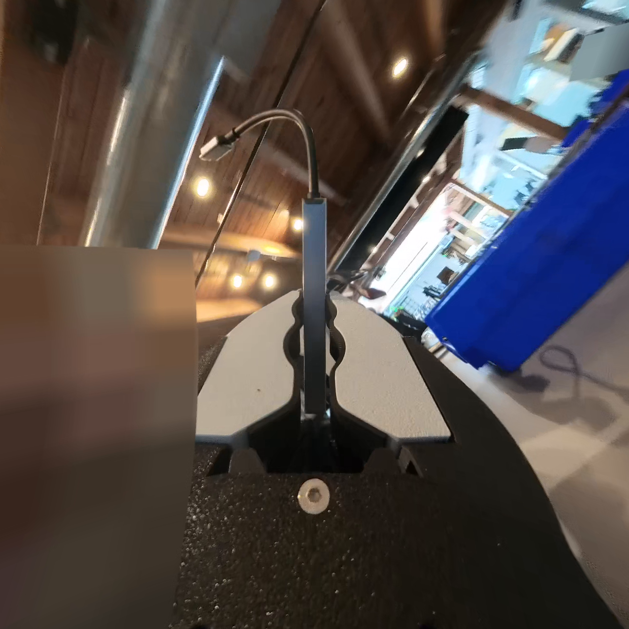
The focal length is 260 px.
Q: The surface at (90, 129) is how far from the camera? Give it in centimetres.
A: Around 197 centimetres.
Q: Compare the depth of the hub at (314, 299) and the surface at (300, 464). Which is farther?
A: The surface at (300, 464).
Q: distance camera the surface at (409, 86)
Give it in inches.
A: Around 169 inches.
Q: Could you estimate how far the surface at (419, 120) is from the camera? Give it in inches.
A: Around 173 inches.
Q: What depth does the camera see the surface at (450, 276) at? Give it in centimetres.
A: Around 491 centimetres.
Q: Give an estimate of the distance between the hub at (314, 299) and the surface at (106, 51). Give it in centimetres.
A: Around 239 centimetres.
